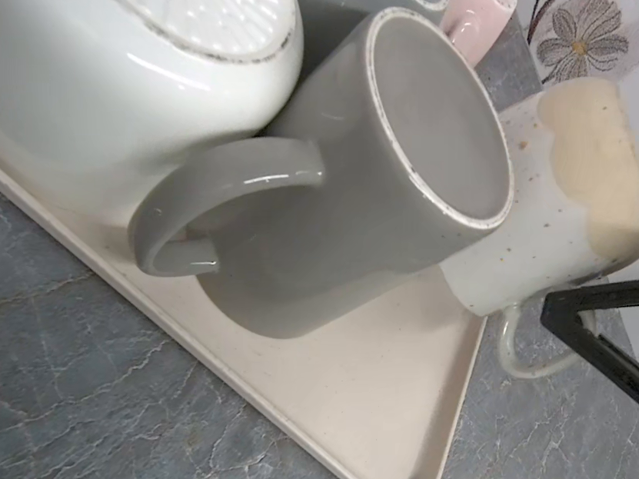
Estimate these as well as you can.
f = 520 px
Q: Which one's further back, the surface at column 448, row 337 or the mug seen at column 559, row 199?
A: the surface at column 448, row 337
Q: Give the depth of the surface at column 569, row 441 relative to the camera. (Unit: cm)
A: 36.3cm
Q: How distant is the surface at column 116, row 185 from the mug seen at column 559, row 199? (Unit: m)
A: 0.168m
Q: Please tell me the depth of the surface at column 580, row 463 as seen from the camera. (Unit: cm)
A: 36.2cm
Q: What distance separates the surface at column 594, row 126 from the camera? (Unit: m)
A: 0.211m
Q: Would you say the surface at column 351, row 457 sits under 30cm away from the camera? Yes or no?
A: yes
